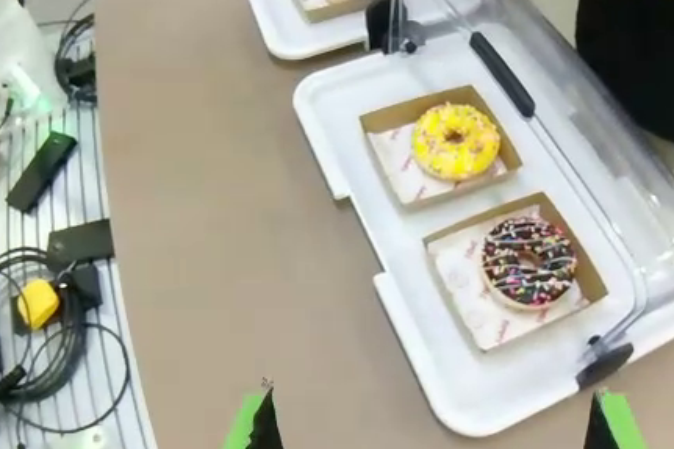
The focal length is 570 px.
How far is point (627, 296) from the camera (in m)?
0.523
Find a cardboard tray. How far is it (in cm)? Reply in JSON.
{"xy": [385, 119], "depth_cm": 62.9}
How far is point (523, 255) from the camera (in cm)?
53.0
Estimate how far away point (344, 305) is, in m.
0.548
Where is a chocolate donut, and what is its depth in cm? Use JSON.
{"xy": [527, 257], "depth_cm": 52.9}
